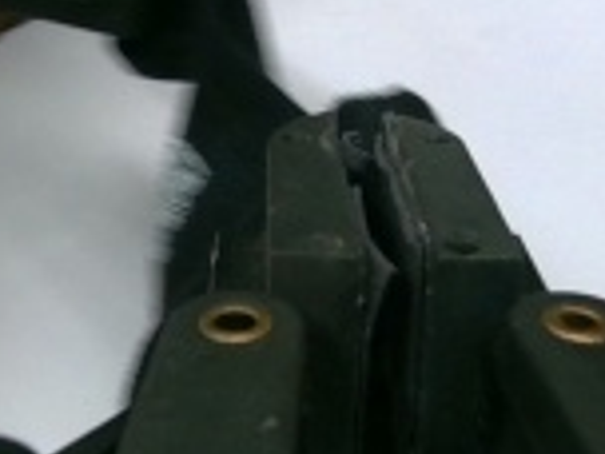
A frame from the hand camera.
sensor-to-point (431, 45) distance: 30 cm
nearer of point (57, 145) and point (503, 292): Point (503, 292)
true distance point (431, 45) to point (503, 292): 23 cm
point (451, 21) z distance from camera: 30 cm
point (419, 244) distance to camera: 8 cm
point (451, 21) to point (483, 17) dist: 1 cm
